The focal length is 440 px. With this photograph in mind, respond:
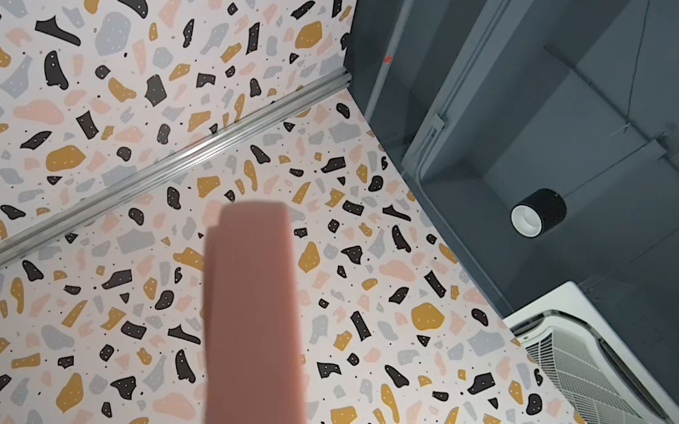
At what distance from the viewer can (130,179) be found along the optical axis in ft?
2.721

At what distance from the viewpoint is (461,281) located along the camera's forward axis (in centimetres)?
96.8

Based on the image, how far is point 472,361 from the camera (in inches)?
35.02

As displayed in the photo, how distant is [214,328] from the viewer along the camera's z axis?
0.065 m

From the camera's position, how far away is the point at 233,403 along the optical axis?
58mm

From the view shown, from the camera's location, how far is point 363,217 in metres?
0.964

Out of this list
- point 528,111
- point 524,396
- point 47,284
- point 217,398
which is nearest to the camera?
point 217,398

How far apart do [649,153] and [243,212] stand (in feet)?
10.129

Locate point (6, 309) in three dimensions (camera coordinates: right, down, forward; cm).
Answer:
(-60.0, 16.0, 68.7)

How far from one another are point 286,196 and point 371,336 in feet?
1.030

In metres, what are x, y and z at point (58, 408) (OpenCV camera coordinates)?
(-0.473, 0.308, 0.638)

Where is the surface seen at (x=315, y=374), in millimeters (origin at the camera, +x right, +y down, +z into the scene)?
(-47, 280, 791)

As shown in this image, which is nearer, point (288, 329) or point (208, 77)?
point (288, 329)

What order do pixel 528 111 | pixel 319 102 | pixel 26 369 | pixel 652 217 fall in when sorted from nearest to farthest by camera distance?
pixel 26 369
pixel 319 102
pixel 652 217
pixel 528 111

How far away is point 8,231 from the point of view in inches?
27.78

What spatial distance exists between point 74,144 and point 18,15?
0.217 meters

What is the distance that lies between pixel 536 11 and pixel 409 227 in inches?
79.03

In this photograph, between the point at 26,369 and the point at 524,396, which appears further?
the point at 524,396

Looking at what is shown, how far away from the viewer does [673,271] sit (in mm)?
2813

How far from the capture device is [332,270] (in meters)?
0.894

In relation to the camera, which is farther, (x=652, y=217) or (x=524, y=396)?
(x=652, y=217)

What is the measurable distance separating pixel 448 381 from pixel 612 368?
1.928 metres

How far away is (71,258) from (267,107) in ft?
1.620
